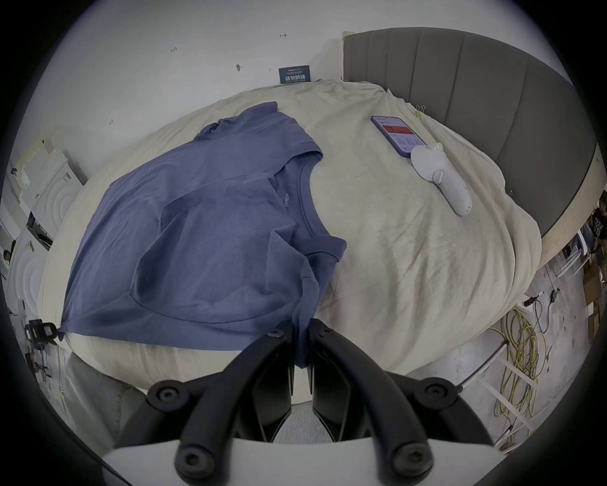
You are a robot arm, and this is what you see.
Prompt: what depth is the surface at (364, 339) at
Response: 133 mm

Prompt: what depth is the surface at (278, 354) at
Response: 71 mm

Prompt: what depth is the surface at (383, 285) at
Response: 153 mm

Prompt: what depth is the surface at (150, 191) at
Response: 271 mm

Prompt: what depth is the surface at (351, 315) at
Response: 145 mm

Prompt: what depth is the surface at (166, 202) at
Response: 242 mm

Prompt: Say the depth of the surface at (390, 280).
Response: 154 mm

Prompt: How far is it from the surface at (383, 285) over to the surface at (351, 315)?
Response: 40 mm

